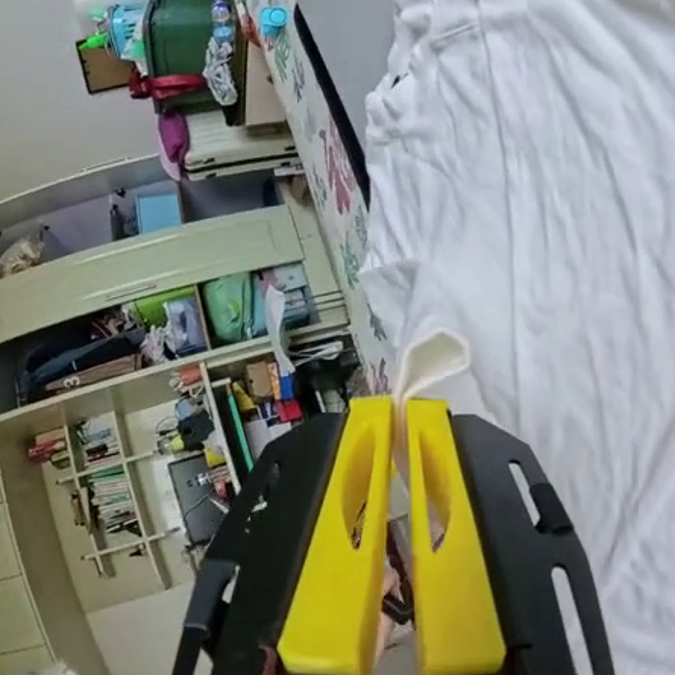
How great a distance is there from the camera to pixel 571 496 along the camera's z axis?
14.68 inches

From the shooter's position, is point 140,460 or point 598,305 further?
point 140,460

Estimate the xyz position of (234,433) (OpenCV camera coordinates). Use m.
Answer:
(-0.721, 0.632, 2.881)

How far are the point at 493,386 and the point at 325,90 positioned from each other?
0.73m

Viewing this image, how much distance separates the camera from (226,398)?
2.98m

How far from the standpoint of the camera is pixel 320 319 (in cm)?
298.4

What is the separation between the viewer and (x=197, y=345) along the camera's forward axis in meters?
2.87

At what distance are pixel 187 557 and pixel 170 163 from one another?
8.853 feet

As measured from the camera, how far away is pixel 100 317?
2919 mm

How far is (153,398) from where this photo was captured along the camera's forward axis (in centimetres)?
308.1

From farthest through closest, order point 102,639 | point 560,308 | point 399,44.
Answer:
1. point 102,639
2. point 399,44
3. point 560,308

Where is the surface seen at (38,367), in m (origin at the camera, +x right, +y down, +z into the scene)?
(-2.181, 0.127, 2.765)

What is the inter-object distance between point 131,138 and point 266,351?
5.677 ft

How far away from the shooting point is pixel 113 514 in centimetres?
284.6

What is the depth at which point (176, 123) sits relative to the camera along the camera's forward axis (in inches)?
92.16

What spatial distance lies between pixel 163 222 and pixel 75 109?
104.5 centimetres

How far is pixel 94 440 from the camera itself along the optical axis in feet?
9.75

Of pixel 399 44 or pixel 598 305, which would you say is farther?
pixel 399 44

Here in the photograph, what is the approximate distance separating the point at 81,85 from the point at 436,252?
2745 millimetres

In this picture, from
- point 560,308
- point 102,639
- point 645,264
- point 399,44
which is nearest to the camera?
point 645,264

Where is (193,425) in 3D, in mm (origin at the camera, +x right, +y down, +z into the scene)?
(-1053, 599, 2995)

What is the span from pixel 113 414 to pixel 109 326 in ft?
2.13

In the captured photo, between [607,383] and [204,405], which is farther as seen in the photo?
[204,405]
